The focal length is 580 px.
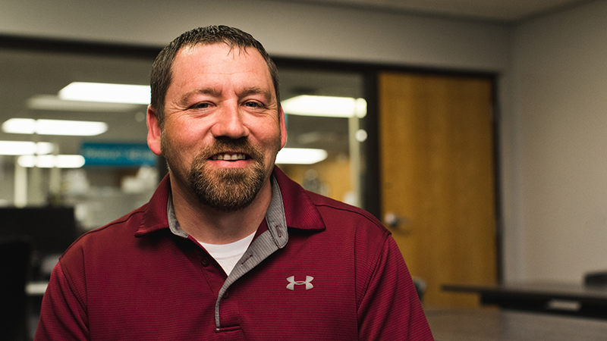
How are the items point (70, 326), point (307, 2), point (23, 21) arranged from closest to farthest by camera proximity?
1. point (70, 326)
2. point (23, 21)
3. point (307, 2)

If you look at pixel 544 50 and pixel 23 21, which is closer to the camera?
pixel 23 21

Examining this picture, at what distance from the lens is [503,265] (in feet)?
15.4

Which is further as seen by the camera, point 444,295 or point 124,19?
point 444,295

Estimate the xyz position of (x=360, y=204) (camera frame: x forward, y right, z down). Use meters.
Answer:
(4.39, 0.42, 0.25)

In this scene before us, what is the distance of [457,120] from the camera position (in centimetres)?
460

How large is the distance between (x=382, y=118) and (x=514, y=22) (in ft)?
4.61

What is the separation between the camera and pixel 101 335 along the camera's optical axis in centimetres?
107

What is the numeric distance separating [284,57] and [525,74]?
1.99 metres

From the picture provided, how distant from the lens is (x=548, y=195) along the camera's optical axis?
4426 millimetres

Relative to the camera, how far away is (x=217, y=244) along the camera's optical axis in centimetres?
120

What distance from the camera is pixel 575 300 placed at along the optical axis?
2.36m

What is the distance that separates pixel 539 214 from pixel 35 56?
3.74 meters

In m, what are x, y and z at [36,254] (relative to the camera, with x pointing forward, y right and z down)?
(3.43, -1.57, 0.49)

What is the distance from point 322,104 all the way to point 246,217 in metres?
3.23

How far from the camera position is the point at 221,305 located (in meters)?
1.07

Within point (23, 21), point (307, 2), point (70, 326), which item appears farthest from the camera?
point (307, 2)

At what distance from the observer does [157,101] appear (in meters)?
1.26

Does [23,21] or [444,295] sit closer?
[23,21]

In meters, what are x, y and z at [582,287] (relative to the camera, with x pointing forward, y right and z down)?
(2.67, 1.27, 0.54)

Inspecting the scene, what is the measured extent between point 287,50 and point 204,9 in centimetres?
61

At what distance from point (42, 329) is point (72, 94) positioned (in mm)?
2876

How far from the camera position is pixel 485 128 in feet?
15.4
